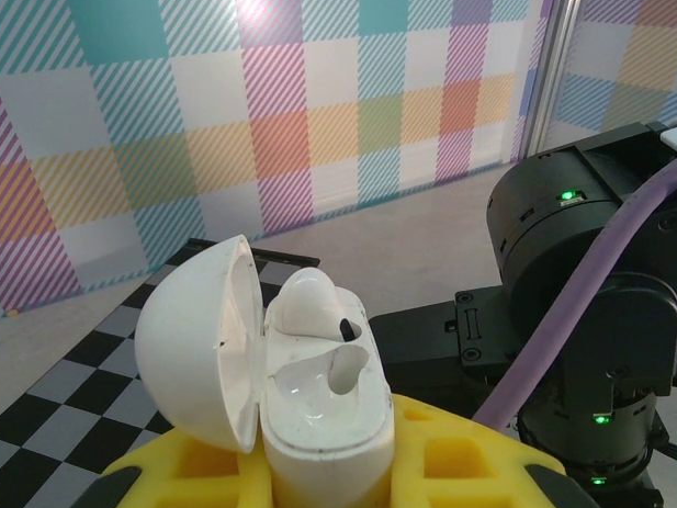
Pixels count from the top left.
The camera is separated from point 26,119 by 17.7 inches.
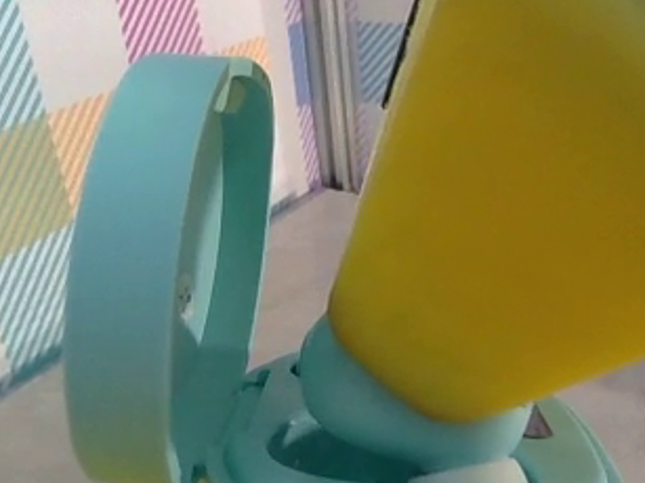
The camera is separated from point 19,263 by 25.0 inches.
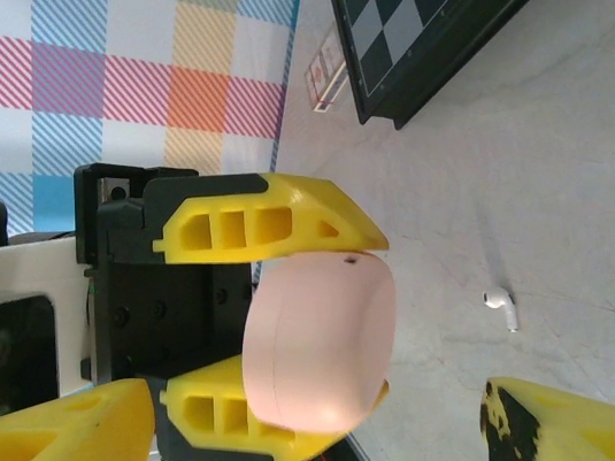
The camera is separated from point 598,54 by 10.1 inches.
